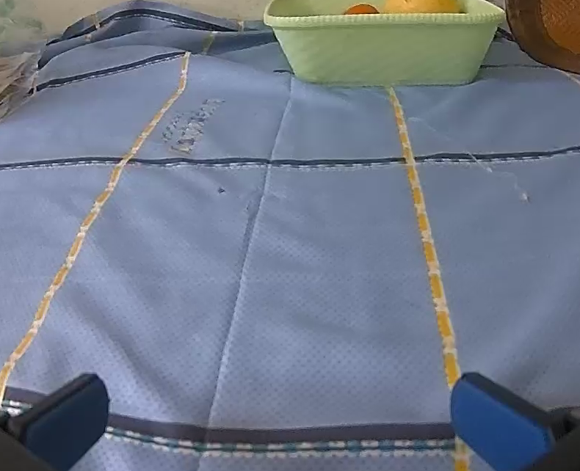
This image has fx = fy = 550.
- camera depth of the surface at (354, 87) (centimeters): 35.4
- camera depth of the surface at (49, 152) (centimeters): 31.7
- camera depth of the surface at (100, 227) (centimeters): 24.4
